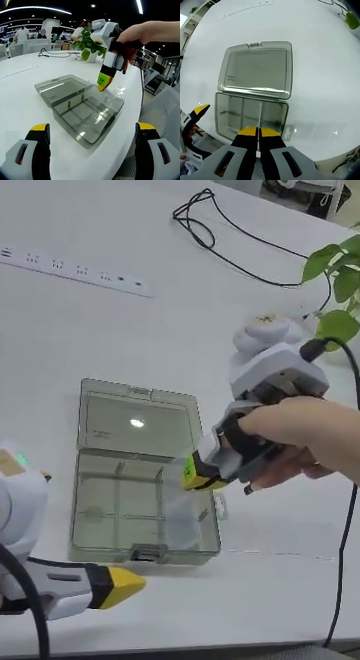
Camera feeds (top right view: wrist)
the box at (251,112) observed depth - 18 centimetres.
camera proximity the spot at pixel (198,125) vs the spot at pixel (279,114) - The spot at pixel (279,114).
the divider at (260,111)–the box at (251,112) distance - 2 centimetres.
